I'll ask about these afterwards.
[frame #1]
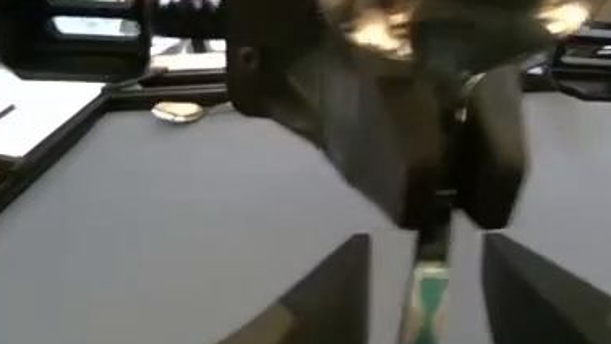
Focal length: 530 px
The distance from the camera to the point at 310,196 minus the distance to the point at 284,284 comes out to seventy-six millimetres.
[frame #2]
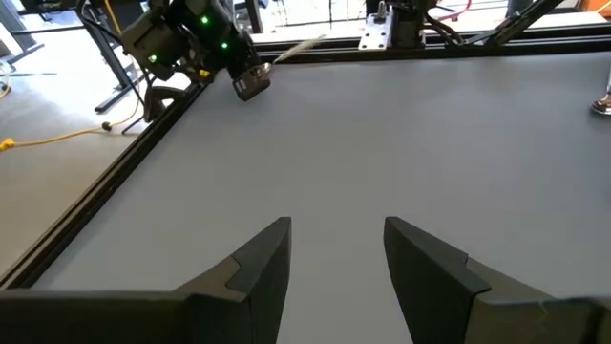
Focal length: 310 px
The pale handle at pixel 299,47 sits six hundred eleven millimetres from the camera.
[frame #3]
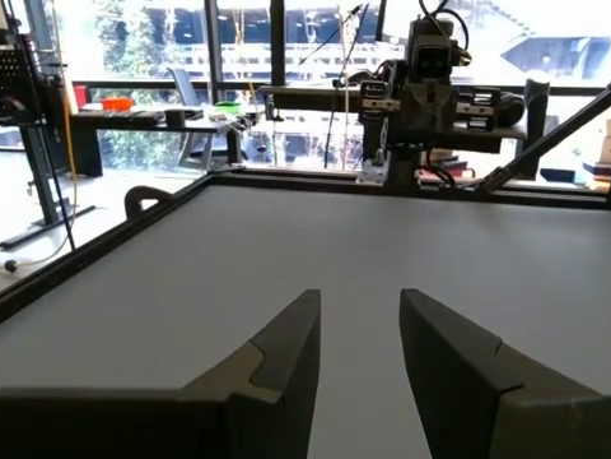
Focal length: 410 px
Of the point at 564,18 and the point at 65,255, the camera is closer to the point at 65,255.
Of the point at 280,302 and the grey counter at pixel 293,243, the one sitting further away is the grey counter at pixel 293,243.
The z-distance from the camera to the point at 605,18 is two thousand six hundred ninety-two millimetres.
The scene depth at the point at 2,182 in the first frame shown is five hundred three millimetres.
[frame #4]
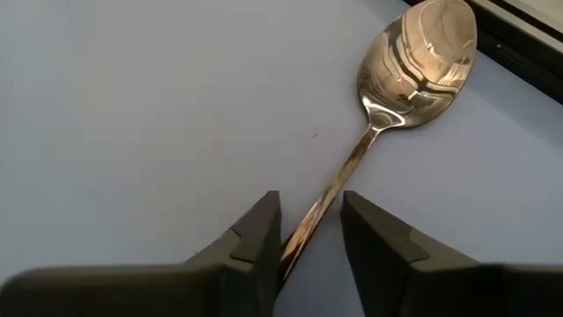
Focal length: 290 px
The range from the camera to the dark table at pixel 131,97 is one hundred twenty-seven millimetres.
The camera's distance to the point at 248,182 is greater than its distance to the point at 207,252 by forty-eight millimetres.
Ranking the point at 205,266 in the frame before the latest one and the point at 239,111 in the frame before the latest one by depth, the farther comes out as the point at 239,111 in the frame before the latest one.
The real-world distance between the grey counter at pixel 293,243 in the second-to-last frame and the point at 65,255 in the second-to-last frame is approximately two hundred seventy-one millimetres.
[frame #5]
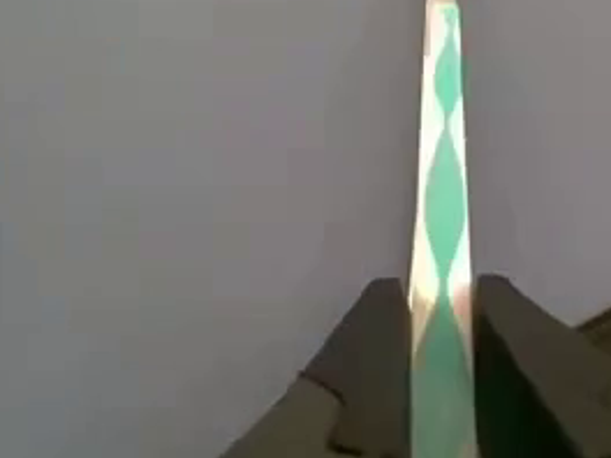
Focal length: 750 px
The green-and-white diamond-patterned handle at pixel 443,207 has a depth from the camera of one hundred eighteen millimetres.
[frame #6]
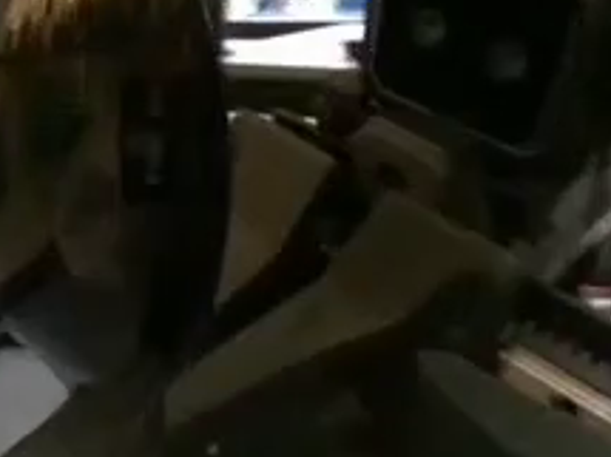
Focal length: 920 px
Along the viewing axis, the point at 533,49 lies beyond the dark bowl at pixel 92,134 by fifty-eight millimetres.
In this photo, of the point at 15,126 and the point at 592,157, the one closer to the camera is the point at 15,126.
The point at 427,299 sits one hundred sixty-six millimetres from the camera.
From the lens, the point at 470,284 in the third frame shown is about four hundred fifty-three millimetres away.
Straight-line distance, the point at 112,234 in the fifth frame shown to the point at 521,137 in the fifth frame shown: seventy-three millimetres.
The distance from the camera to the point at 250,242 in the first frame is three hundred ninety-three millimetres.
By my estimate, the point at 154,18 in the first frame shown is one hundred thirty-nine millimetres from the camera.
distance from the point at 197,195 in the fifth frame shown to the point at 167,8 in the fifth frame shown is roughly forty-one millimetres
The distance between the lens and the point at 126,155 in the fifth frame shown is one hundred twenty-seven millimetres.
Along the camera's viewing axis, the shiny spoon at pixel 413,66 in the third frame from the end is one hundred eighteen millimetres out.
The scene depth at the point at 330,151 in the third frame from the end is one hundred seventeen millimetres.
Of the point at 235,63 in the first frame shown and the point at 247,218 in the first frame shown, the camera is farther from the point at 247,218 in the first frame shown.
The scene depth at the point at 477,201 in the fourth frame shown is one hundred nine millimetres.
